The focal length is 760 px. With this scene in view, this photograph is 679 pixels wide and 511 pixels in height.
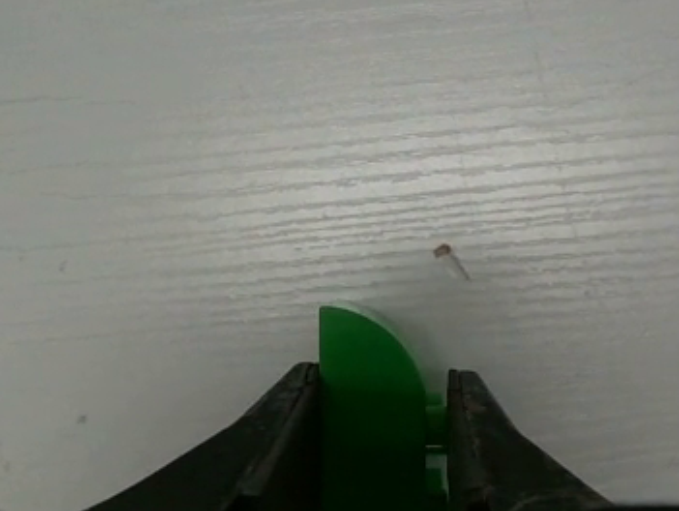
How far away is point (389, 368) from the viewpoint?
0.472ft

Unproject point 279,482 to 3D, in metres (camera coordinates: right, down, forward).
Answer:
(-0.007, 0.028, 0.094)

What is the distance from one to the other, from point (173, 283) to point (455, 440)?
3.21 inches

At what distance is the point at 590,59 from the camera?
6.36 inches

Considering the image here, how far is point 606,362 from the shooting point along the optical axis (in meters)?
0.159

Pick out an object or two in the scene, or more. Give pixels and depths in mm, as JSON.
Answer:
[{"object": "green lego", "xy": [372, 486], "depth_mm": 141}]

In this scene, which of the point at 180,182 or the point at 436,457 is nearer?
the point at 436,457

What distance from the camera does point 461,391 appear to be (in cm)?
12.7

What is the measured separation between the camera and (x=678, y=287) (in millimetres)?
157

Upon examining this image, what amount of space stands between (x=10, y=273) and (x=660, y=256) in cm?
14.3

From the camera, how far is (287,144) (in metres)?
0.169

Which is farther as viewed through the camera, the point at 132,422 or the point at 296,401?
the point at 132,422

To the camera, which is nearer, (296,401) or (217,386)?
(296,401)

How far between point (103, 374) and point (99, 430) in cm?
1.3

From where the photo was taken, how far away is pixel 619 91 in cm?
16.1

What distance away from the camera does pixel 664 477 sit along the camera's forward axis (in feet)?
0.513

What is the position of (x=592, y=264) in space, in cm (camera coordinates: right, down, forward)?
(5.5, 0.2, 16.0)

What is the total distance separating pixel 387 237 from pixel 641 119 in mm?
60
